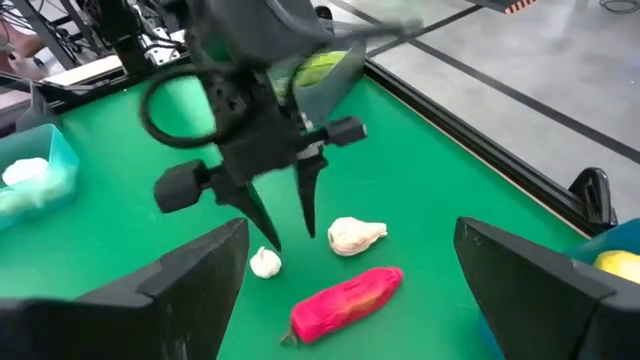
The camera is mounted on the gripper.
If I'm looking through this camera, how far away is the spot at pixel 217,189?
Roughly 273 millimeters.

Where along the depth axis is the spot at pixel 45,203, counting from the camera?
Roughly 469 millimeters.

Need to know if the spot at pixel 475,312 is further from the camera than the spot at pixel 497,19.
No.

